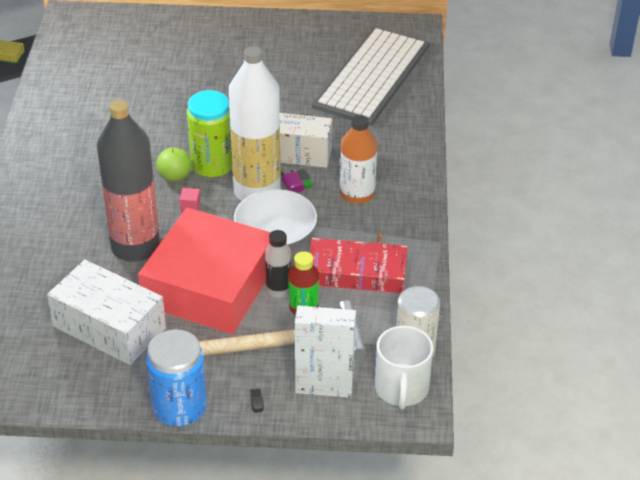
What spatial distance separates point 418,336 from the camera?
2.115 m

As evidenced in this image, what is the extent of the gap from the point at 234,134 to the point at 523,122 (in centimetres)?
154.4

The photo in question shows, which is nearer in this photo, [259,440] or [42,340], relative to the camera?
[259,440]

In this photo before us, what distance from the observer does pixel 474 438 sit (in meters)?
2.918

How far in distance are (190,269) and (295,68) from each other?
2.286ft

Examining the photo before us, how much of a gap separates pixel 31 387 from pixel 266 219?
1.766 feet

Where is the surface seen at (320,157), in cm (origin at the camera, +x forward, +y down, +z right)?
(252.0, -15.6, 0.1)

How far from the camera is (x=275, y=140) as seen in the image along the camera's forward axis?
237.9 cm

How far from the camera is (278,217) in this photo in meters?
2.426

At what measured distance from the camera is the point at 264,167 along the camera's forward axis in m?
2.401

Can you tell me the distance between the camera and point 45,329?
7.305 ft

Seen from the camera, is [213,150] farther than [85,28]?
No

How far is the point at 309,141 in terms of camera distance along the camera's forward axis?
2.498 m

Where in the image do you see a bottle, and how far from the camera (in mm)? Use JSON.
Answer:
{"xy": [255, 127], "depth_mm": 2334}

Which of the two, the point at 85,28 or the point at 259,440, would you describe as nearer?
the point at 259,440

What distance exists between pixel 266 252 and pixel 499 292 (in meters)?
1.144

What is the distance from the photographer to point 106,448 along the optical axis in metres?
2.890

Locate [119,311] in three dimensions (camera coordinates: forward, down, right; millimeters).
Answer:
(2152, 115, -323)
